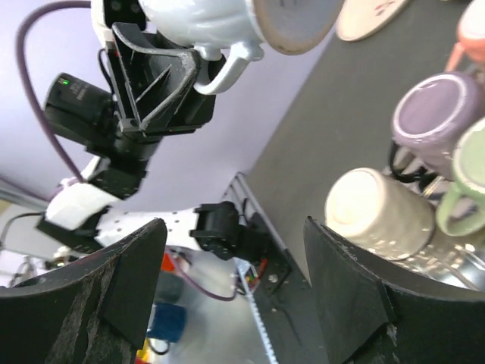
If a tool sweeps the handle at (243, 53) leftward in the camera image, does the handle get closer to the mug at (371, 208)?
no
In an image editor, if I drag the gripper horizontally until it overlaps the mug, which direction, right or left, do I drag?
right
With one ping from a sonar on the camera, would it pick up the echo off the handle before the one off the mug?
yes
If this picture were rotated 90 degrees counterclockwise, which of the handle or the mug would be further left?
the handle
